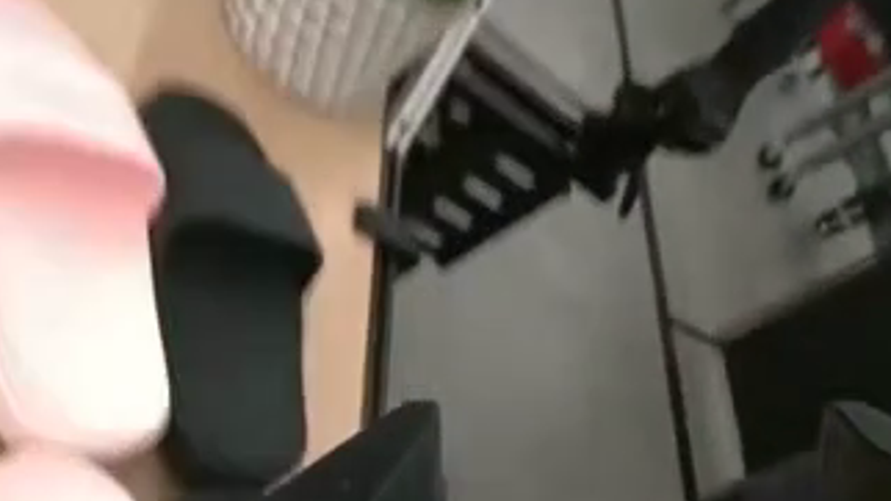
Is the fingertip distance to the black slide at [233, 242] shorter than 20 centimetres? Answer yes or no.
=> no
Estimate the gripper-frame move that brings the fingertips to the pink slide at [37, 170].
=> left: 25.0 centimetres, down: 3.0 centimetres, forward: 30.1 centimetres
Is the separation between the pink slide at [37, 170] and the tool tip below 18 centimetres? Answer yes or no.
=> no
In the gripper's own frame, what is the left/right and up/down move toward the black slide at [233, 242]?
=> left: 19.0 centimetres, down: 8.4 centimetres
